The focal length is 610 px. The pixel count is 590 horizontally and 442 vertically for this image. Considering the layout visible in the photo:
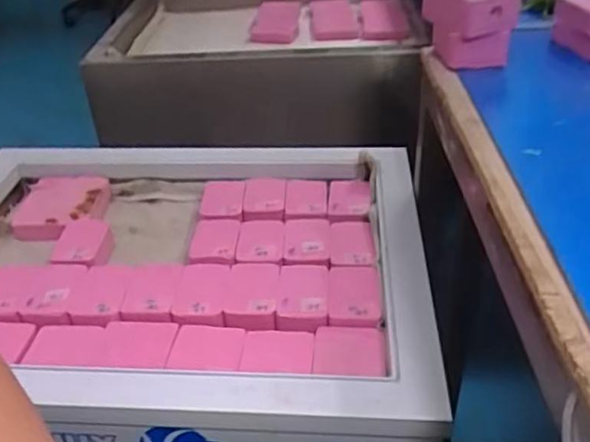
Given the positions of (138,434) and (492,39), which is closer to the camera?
(138,434)

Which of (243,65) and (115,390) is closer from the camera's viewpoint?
(115,390)

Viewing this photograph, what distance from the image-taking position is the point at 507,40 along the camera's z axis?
49.2 centimetres

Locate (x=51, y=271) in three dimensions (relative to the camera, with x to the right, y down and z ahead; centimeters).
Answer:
(-23.4, 4.9, 57.7)

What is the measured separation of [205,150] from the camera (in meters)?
0.753

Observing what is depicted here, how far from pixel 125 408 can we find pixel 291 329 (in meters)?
0.159

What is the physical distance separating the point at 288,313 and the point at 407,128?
18.25 inches

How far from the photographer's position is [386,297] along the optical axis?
1.749 feet

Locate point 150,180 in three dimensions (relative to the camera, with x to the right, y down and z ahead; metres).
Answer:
(-0.173, -0.047, 0.727)

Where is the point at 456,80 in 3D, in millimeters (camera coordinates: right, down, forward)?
(124, -108, 488)

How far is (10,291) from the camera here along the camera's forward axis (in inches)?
21.67

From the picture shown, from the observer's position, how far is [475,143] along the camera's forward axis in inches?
15.63

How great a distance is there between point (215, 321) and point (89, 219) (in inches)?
8.44

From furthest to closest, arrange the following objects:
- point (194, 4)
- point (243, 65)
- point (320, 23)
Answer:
point (194, 4) > point (320, 23) > point (243, 65)

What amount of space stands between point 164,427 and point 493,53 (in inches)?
14.93

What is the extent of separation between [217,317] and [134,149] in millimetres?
319

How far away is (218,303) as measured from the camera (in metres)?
0.527

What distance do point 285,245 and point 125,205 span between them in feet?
0.767

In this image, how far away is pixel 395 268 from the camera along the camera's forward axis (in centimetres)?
64.6

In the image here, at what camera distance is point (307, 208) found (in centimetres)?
66.6

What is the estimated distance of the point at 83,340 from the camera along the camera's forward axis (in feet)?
1.711

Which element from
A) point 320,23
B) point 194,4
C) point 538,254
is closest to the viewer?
point 538,254

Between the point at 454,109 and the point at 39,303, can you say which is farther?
the point at 39,303
